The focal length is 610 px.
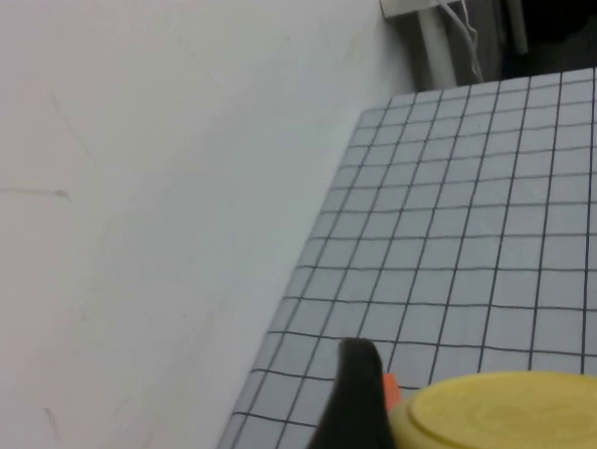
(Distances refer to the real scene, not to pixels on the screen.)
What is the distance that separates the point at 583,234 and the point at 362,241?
24.1 cm

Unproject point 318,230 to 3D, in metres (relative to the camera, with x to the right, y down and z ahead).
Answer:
(0.025, 0.007, 0.789)

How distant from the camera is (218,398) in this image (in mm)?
599

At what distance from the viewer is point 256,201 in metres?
0.658

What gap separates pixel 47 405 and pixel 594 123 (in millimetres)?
669

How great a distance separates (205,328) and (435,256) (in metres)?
0.266

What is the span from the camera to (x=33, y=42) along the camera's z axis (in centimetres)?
39.3

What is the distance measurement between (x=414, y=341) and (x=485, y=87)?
1.521 ft

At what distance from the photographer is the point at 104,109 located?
0.449 m

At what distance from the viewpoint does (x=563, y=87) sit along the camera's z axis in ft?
2.716

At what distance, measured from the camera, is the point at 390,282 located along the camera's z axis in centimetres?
66.9

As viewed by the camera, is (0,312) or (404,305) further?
(404,305)

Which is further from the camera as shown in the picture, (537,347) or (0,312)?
(537,347)

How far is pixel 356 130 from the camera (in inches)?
36.78

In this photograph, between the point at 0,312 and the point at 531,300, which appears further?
the point at 531,300

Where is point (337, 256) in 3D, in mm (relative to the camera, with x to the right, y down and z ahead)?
(47, 38, 734)

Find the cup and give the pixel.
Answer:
(511, 420)

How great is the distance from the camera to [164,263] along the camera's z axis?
1.719ft
